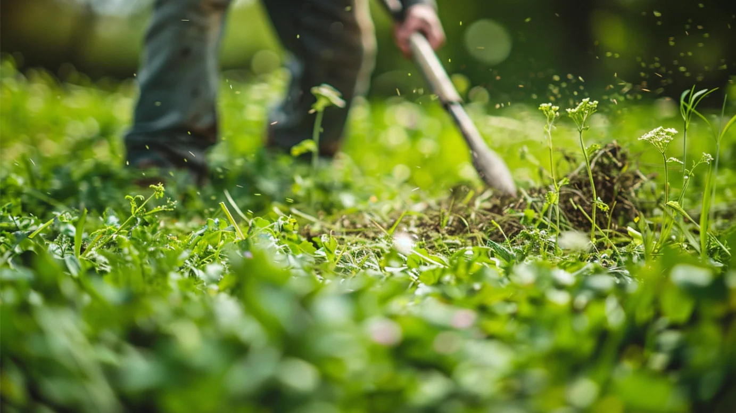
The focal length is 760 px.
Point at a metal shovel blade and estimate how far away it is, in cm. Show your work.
Pixel: (482, 153)
Endpoints: (451, 103), (512, 195)
Size in the image = √((512 − 451)² + (195 − 103)²) = 110 px
Real size ≈ 25.5 cm
Depth = focal length × real size / size in the image = 760 × 25.5 / 110 = 176.2 cm
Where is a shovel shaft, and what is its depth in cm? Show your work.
Pixel: (433, 69)
Endpoints: (412, 34), (453, 103)
Size in the image = √((453 − 412)² + (103 − 34)²) = 80 px
Real size ≈ 20.1 cm
Depth = focal length × real size / size in the image = 760 × 20.1 / 80 = 191.0 cm
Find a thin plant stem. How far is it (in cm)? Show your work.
Pixel: (555, 186)
Endpoints: (547, 127), (556, 246)
Size in the image = √((556 − 547)² + (246 − 127)²) = 119 px
Real size ≈ 20.5 cm
Depth = focal length × real size / size in the image = 760 × 20.5 / 119 = 130.9 cm
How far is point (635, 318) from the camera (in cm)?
98.4
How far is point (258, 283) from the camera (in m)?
0.894
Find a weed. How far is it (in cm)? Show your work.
Pixel: (582, 126)
Endpoints: (580, 101), (594, 244)
Size in the image = √((594 − 580)² + (244 − 101)²) = 144 px
Real size ≈ 23.9 cm
Depth = focal length × real size / size in the image = 760 × 23.9 / 144 = 126.1 cm
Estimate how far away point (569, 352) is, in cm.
93.5
